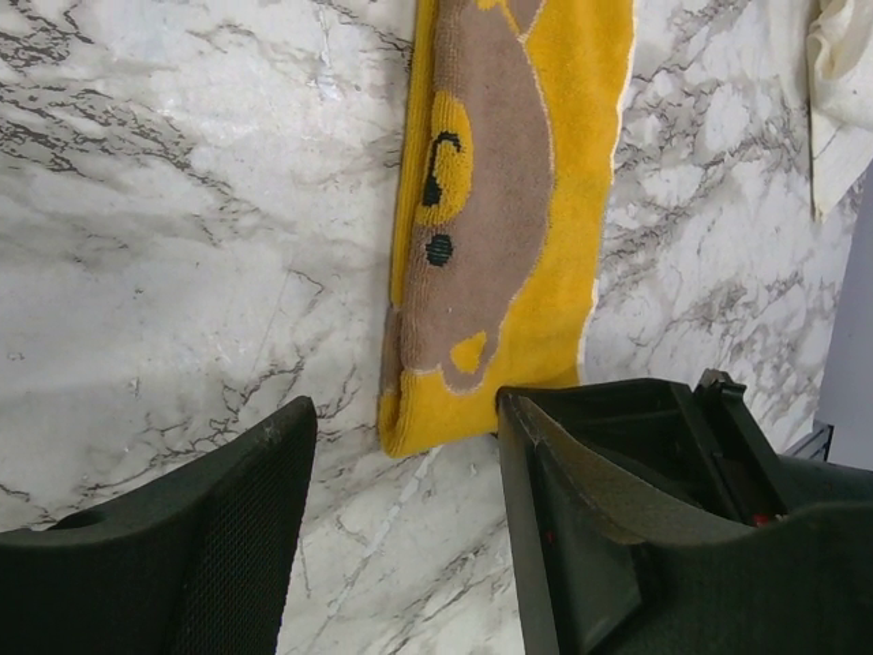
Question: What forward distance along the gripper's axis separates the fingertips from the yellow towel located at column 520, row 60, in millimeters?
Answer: 145

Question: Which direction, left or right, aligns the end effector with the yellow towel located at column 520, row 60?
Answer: right

